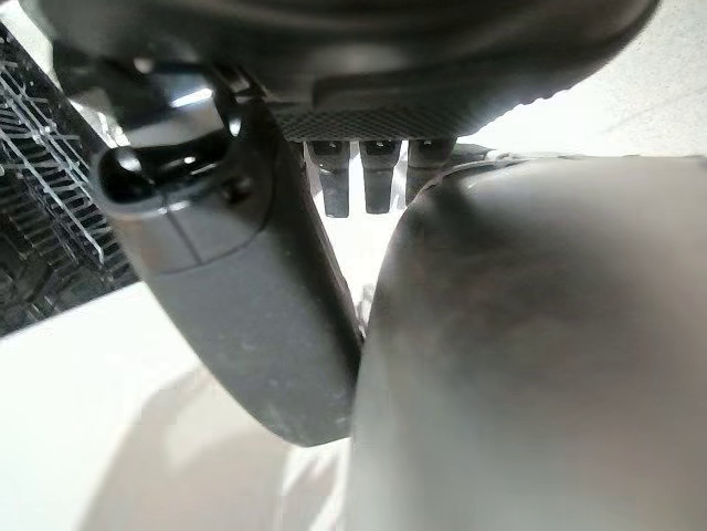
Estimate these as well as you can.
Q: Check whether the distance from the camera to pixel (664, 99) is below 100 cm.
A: Yes.
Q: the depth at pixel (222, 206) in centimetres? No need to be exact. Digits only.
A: 5
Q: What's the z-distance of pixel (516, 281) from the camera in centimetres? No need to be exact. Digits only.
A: 7
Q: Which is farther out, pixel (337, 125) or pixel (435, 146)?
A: pixel (435, 146)
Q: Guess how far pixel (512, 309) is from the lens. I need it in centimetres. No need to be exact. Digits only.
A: 6
